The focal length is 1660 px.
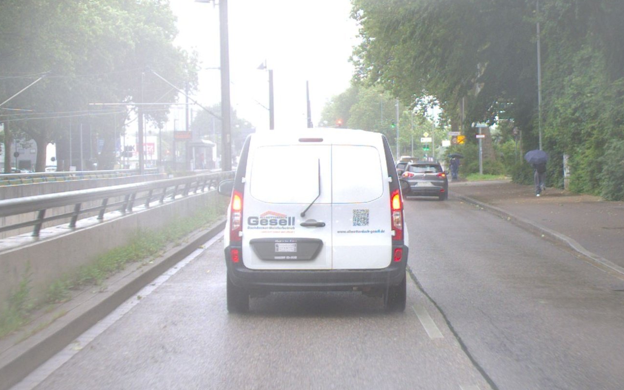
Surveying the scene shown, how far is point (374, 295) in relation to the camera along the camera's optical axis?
1503 centimetres

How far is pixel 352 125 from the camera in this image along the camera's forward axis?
15.1 metres

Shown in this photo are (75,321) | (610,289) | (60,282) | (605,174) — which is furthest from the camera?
(605,174)

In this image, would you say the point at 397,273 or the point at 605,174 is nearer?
the point at 397,273

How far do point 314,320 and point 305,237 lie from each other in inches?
41.7

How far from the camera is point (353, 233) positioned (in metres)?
15.0

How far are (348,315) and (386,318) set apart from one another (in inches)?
31.3

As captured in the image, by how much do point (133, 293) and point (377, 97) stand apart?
389 cm

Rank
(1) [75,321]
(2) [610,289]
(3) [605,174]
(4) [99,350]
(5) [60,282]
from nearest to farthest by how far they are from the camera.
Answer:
(4) [99,350], (1) [75,321], (5) [60,282], (2) [610,289], (3) [605,174]

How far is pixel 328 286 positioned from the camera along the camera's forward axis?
48.9 feet

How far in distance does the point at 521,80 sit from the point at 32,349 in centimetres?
6622

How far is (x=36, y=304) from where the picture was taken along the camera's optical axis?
13.8 metres

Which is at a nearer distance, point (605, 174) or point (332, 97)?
point (332, 97)

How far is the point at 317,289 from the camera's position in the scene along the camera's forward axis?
1498 cm

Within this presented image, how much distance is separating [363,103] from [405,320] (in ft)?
6.60

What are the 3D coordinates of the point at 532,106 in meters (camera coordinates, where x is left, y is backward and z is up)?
(-9.91, -74.43, 3.92)

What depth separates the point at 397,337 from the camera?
14.3 meters

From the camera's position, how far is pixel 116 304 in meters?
15.7

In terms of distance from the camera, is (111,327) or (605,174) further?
(605,174)

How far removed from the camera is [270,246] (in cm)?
1498

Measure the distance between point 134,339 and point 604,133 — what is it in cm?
4639

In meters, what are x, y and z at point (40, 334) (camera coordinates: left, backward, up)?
(2.07, -12.71, -1.06)

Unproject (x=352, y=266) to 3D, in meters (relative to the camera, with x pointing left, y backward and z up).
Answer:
(-0.36, -15.00, -0.64)
